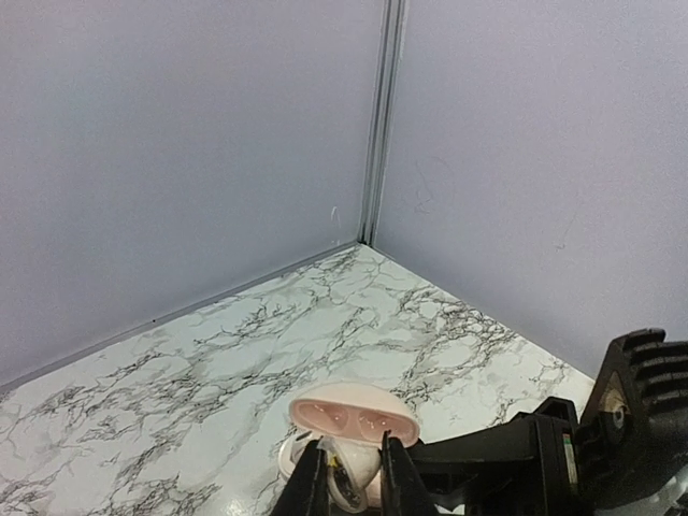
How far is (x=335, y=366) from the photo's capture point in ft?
1.793

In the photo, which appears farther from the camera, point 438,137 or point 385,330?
point 438,137

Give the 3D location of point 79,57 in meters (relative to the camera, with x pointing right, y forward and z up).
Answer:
(-0.363, 0.336, 0.278)

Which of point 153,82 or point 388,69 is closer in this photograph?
point 153,82

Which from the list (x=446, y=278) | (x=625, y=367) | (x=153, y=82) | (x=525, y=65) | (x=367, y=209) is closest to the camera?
(x=625, y=367)

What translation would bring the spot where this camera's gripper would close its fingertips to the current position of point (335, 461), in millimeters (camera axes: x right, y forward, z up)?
(-6, 19, -14)

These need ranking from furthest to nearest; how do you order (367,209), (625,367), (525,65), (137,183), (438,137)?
1. (367,209)
2. (438,137)
3. (525,65)
4. (137,183)
5. (625,367)

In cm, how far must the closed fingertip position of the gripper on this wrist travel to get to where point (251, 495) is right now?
35.7

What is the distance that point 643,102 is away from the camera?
0.393 metres

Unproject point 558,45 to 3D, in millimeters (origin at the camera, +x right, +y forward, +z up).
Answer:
(346, 460, 366)

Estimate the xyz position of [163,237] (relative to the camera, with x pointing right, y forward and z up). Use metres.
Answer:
(-0.314, 0.555, 0.048)

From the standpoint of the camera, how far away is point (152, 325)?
1.886 feet

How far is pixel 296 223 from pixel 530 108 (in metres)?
0.514

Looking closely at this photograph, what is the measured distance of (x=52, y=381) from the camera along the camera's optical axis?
42.7 cm

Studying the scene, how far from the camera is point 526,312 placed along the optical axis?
67.2 centimetres

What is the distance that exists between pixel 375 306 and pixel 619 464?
2.027ft

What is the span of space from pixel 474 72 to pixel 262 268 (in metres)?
0.574

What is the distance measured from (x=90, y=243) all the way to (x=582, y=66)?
2.719 feet

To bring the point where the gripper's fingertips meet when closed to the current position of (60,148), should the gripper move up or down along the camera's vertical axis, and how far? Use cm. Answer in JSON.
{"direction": "up", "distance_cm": 21.4}

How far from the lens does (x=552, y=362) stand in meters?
0.572

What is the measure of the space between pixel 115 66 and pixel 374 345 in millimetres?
589

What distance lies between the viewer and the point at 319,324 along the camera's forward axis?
62.4 cm

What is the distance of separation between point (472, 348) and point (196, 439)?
0.461 m

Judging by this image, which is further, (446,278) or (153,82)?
(446,278)

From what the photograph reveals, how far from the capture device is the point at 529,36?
0.488 meters

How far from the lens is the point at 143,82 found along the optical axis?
0.419 m

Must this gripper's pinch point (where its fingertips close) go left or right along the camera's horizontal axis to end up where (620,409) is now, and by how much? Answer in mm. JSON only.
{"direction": "right", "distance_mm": 67}
